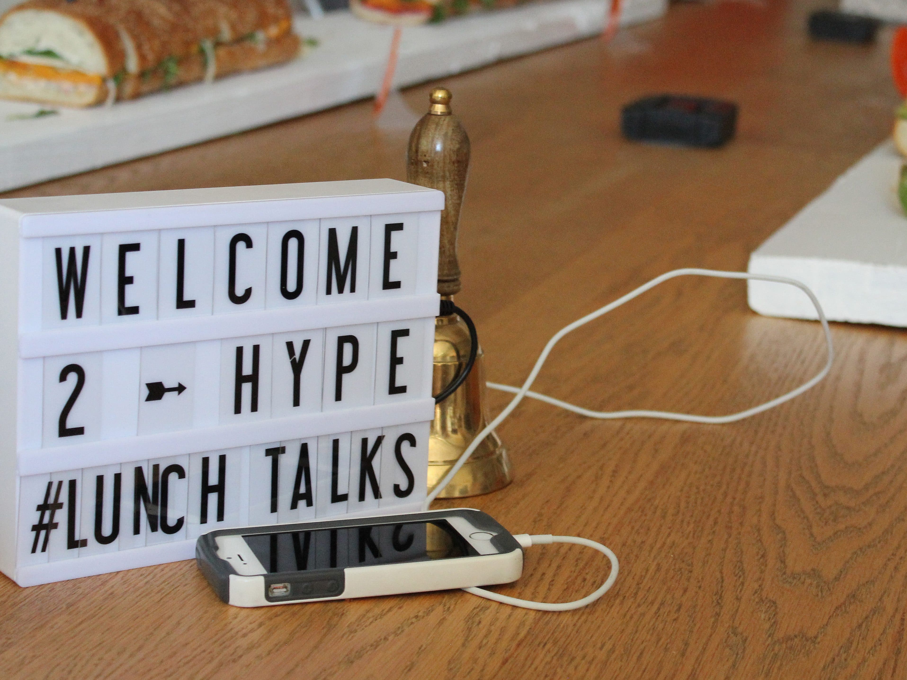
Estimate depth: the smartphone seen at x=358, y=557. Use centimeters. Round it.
66 centimeters
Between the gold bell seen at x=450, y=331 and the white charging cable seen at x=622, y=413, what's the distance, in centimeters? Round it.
13 centimeters
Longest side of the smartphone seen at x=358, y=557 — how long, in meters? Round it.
0.12 meters
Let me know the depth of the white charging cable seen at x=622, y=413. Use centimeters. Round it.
83 centimeters
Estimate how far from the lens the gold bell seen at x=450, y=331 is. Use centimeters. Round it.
74 centimeters
